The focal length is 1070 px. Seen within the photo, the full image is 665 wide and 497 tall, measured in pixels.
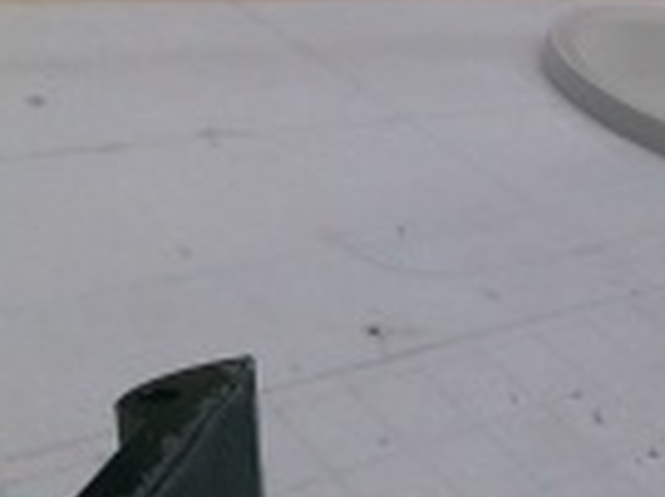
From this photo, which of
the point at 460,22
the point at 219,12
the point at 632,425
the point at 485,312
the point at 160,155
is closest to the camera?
the point at 632,425

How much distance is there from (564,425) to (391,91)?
20.5 centimetres

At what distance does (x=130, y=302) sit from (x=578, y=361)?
0.361 feet

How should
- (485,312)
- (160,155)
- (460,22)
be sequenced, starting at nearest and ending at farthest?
1. (485,312)
2. (160,155)
3. (460,22)

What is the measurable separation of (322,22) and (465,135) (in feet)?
0.387

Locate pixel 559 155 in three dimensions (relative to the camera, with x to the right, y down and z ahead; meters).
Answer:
(0.083, -0.034, 0.385)

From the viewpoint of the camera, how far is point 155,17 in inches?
17.54

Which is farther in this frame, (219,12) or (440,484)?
(219,12)

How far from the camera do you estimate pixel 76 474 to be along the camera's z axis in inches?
8.08

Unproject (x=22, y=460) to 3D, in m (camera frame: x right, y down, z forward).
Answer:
(-0.057, 0.040, 0.207)

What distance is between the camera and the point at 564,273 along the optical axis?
0.306 m

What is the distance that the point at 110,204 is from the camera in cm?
30.2

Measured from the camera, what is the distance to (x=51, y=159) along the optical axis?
0.321m

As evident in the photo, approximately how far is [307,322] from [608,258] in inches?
4.19

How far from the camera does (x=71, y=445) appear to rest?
0.698 ft

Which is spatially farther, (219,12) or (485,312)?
(219,12)

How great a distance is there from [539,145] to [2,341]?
21.9 cm

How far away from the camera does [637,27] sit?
1.678 feet

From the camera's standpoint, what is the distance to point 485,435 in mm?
232

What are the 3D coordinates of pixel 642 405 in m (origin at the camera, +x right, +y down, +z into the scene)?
(0.076, 0.038, 0.250)

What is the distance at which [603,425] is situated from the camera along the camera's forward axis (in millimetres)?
240

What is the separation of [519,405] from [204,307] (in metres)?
0.079
